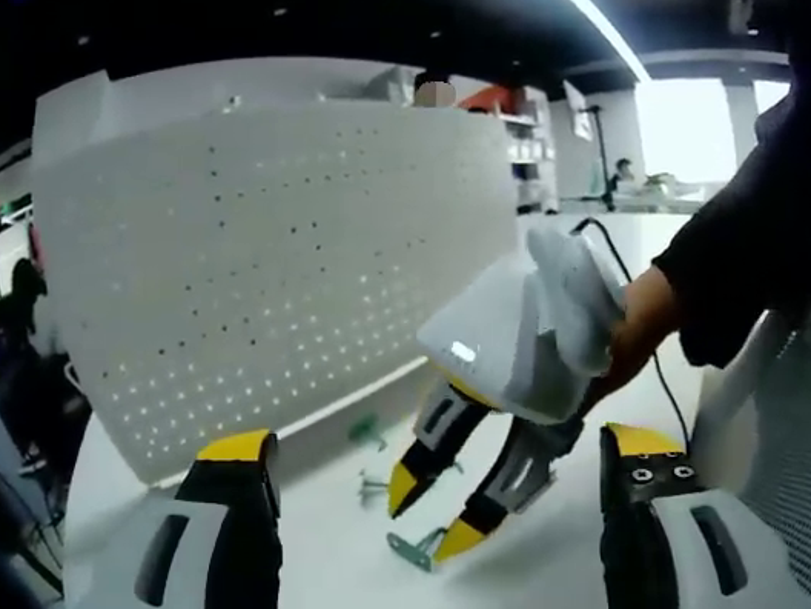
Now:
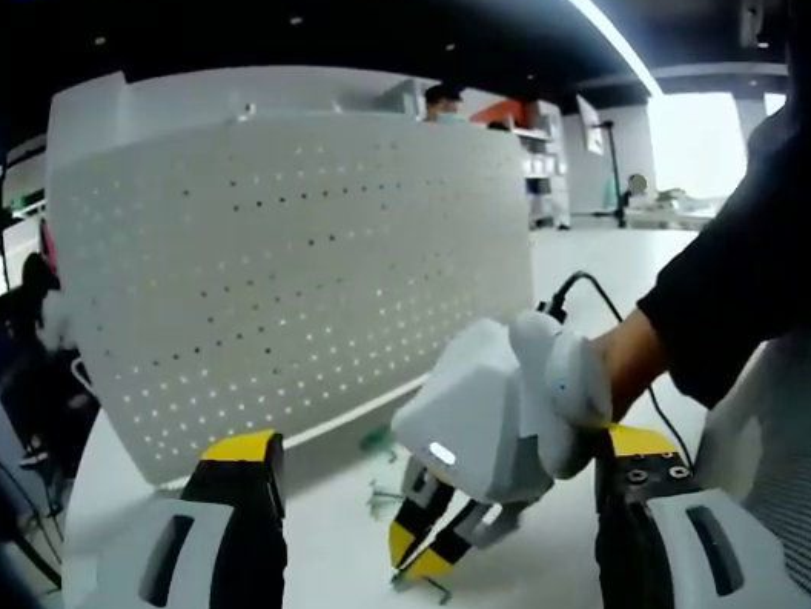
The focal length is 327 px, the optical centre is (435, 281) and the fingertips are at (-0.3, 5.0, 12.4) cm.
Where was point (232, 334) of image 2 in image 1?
[217, 326]
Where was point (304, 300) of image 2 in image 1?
[289, 290]
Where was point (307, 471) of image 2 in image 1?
[300, 461]
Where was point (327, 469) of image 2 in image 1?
[319, 459]
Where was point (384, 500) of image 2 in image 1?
[375, 490]
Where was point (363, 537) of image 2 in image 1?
[356, 526]
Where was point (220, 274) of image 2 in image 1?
[203, 266]
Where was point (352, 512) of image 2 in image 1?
[344, 502]
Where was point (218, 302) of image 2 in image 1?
[203, 294]
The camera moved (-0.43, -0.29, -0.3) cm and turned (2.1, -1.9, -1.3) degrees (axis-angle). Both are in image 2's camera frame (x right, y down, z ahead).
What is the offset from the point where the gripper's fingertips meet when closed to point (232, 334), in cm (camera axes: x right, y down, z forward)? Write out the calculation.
Match in image 1: (217, 326)
Lens distortion: too large to triangulate
Depth by eye ~ 28.9 cm
Right of the camera ~ -21.0 cm
Down from the camera ~ 5.5 cm
Offset = (right, down, depth) - fingertips = (-21.0, 5.5, 28.9) - (-0.3, 5.0, 12.4) = (-20.7, 0.5, 16.5) cm
Is that point where the fingertips would close? no
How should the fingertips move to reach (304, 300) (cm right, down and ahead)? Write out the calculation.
Match in image 1: (289, 290)
Lens distortion: small
Corrected for the turn = (289, 290) rotated by (-2.1, 1.9, 1.3) degrees = (301, 299)
Shift in x = 301 - 304 = -3 px, too small to triangulate
Depth by eye ~ 34.1 cm
Right of the camera ~ -14.4 cm
Down from the camera ~ 2.2 cm
Offset = (right, down, depth) - fingertips = (-14.4, 2.2, 34.1) - (-0.3, 5.0, 12.4) = (-14.1, -2.8, 21.7) cm
Is that point where the fingertips would close? no
